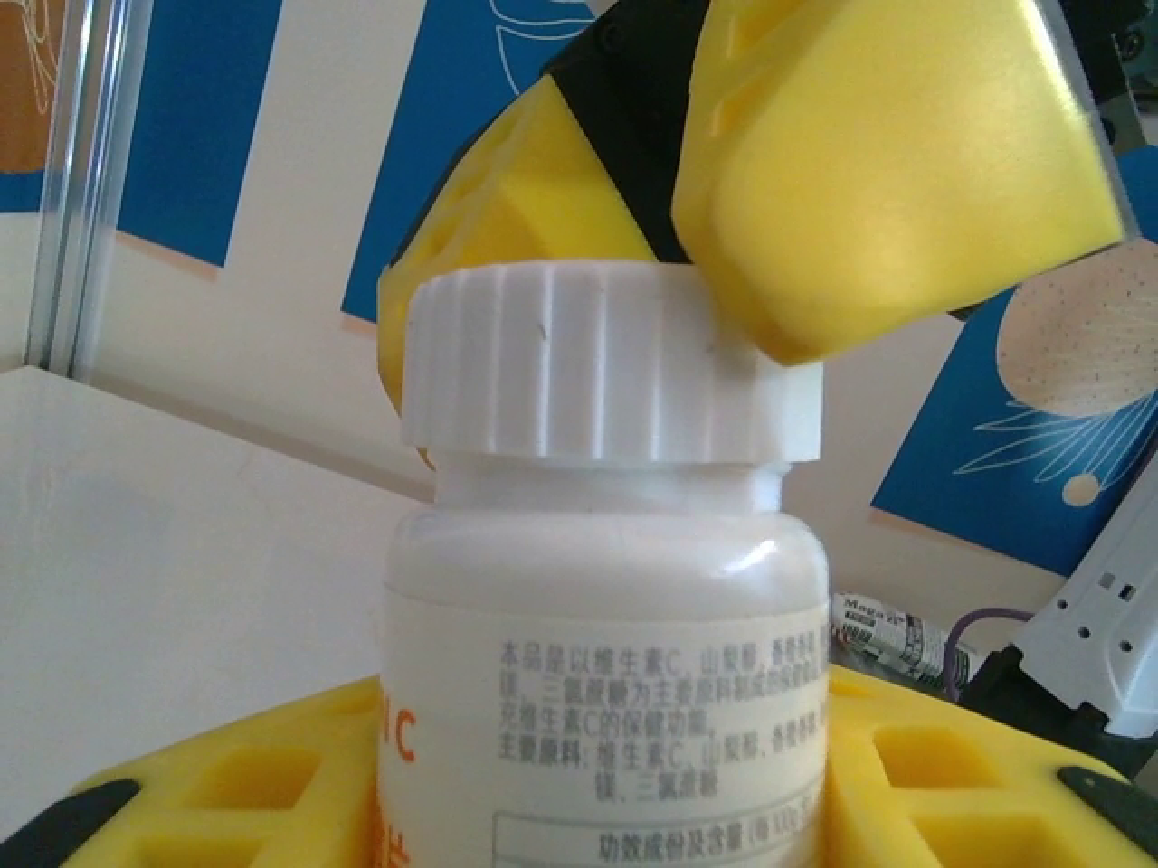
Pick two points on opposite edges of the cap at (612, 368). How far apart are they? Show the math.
Actual size ≈ 1.6 cm
Edges: (610, 461), (615, 262)
Size in the image = √((615 − 610)² + (461 − 262)²) = 199 px
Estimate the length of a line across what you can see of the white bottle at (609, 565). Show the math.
Actual size ≈ 4.0 cm
Edges: (389, 565), (825, 565)
Size in the image = 825 − 389 = 436 px
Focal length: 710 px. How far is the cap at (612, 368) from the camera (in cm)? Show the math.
Distance from the camera = focal length × actual size ÷ size in the image = 710 × 1.6 ÷ 199 = 5.7 cm
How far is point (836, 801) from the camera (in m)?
0.061
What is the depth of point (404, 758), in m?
0.061
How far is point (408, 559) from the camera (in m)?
0.064
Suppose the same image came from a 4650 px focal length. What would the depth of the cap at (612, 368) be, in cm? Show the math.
Distance from the camera = focal length × actual size ÷ size in the image = 4650 × 1.6 ÷ 199 = 37.4 cm
